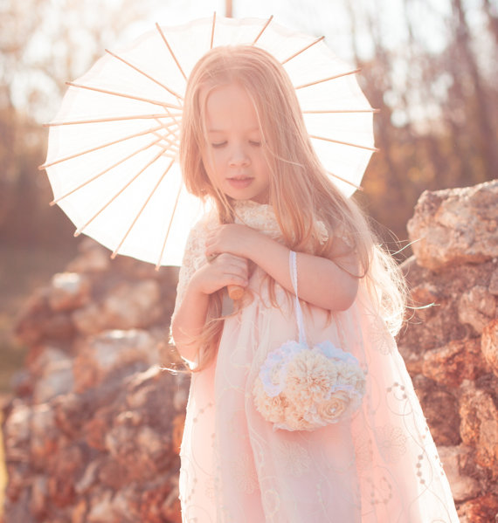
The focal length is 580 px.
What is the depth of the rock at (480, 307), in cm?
224.6
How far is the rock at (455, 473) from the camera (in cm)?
211.3
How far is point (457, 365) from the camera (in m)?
2.27
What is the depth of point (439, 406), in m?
2.29
